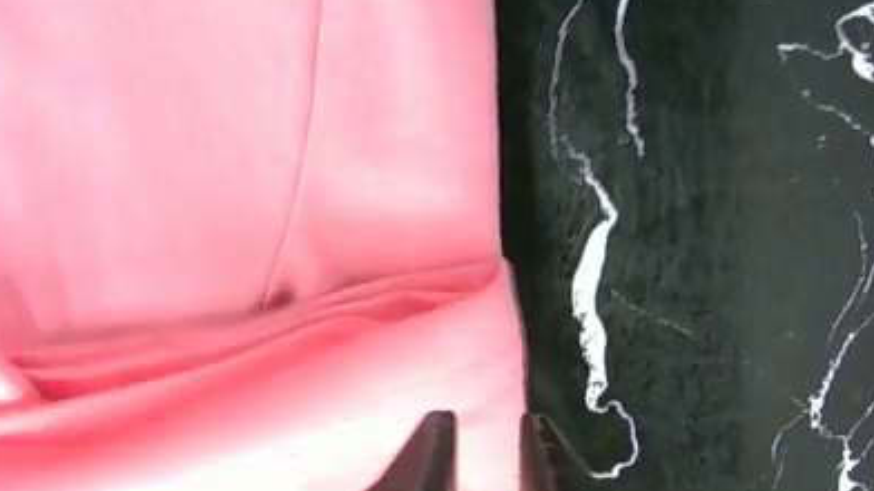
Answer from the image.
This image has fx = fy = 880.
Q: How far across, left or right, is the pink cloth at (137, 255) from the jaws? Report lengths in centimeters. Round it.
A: left by 7
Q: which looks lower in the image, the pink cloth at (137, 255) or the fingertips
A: the fingertips
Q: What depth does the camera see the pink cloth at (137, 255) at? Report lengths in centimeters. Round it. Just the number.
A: 17
